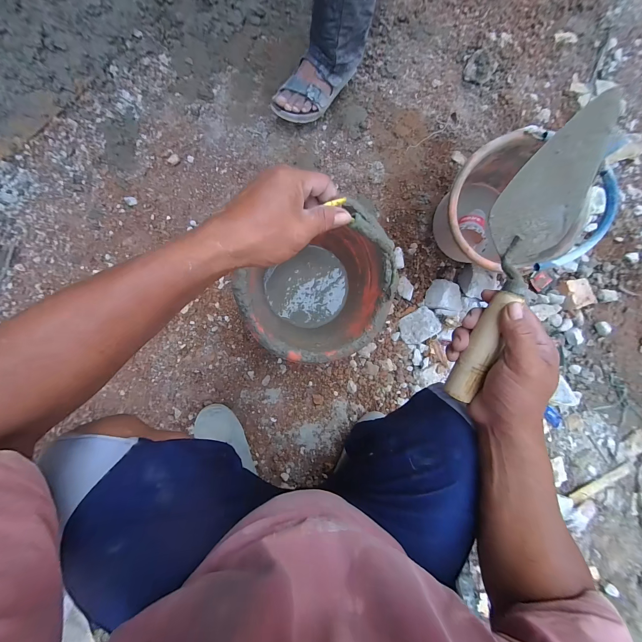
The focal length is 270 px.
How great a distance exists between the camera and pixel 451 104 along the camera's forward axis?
730 millimetres

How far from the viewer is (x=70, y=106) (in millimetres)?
674

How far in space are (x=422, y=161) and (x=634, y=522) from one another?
1213 millimetres

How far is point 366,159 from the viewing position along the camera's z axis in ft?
2.227

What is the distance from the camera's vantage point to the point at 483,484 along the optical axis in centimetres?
30.1

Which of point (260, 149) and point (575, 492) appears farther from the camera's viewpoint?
point (575, 492)

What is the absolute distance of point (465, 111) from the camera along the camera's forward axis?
2.434 feet

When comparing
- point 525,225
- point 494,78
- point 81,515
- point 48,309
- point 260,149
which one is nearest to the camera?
point 48,309

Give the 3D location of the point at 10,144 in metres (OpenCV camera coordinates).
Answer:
(-0.746, -0.425, 0.655)

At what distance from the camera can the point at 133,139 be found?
2.229ft

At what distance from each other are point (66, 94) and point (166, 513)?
3.180ft

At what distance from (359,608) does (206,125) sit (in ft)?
2.972

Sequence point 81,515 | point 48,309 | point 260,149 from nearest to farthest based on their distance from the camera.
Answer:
point 48,309 → point 81,515 → point 260,149

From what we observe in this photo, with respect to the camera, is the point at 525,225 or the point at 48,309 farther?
the point at 525,225

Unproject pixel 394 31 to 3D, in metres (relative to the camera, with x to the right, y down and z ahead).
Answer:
(0.197, -0.781, 0.735)

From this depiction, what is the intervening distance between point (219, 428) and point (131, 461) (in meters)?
0.334

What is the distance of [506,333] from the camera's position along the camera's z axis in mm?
261

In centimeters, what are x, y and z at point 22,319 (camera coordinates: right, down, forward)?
(-20.9, -0.1, 19.1)

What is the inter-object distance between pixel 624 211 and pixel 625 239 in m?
0.084

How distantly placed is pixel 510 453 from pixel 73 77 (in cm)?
115.6

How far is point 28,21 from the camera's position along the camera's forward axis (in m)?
0.642

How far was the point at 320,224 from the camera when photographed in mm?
262

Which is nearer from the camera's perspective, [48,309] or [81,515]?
[48,309]
